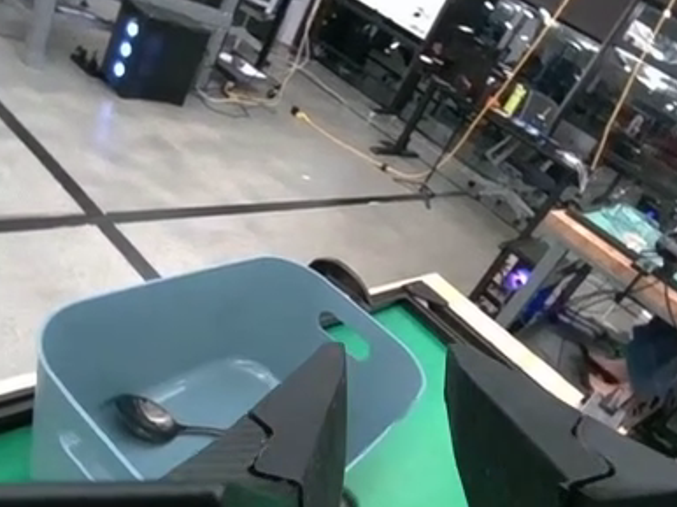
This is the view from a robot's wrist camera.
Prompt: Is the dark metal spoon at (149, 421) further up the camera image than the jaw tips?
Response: No.

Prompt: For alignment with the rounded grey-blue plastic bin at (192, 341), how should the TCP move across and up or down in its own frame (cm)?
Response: 14.0 centimeters to the left and 16.5 centimeters down.

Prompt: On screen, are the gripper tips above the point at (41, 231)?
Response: No.

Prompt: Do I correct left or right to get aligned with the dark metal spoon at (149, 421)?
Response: Left.

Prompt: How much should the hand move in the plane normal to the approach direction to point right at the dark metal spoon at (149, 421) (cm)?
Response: 15.7 centimeters to the left and 19.7 centimeters down.

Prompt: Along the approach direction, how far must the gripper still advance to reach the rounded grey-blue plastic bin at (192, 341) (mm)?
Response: ~335 millimeters.

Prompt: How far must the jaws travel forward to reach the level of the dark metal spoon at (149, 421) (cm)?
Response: ~26.4 centimeters.

